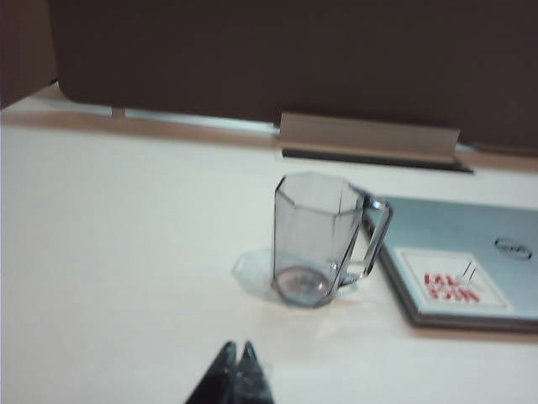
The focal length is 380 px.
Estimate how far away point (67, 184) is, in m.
0.502
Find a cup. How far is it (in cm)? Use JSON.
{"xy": [316, 254], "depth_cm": 32.0}
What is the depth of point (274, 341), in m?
0.313
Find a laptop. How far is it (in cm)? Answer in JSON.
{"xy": [460, 263], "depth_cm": 41.1}
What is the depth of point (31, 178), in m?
0.507
